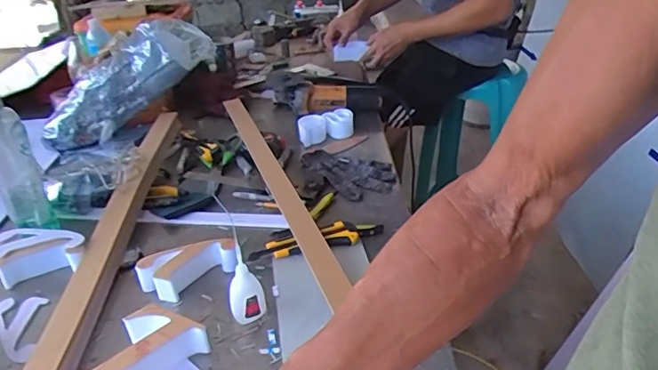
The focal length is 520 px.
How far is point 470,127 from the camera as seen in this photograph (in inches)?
109.07

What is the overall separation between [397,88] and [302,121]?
49.2 centimetres

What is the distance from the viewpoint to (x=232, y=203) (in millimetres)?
909

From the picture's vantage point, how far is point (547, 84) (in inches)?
12.00

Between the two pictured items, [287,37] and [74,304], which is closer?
[74,304]

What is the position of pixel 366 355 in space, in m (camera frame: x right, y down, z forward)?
(0.025, 0.115, 0.353)

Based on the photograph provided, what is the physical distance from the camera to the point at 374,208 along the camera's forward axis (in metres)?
0.890

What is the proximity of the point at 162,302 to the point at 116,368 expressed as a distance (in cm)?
14.9

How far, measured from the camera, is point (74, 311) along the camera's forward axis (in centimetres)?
67.0

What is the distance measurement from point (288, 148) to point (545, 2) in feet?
6.979

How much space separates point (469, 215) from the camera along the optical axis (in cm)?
36.9

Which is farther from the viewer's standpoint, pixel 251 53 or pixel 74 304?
pixel 251 53

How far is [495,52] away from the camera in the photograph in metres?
1.568

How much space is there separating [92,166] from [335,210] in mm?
443

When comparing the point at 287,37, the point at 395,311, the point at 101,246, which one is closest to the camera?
the point at 395,311

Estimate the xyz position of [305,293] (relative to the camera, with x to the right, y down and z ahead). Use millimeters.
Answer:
(-32, 147, 711)

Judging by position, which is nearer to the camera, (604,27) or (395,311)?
(604,27)

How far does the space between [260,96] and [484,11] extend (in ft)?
2.140

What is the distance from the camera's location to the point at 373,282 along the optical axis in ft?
1.217

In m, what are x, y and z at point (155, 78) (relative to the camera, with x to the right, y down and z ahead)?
(-0.364, -0.223, 1.097)

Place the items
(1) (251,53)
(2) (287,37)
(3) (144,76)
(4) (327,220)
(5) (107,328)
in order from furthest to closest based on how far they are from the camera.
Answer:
(2) (287,37) → (1) (251,53) → (3) (144,76) → (4) (327,220) → (5) (107,328)

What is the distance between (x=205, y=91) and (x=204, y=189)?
0.448m

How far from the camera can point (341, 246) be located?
30.97 inches
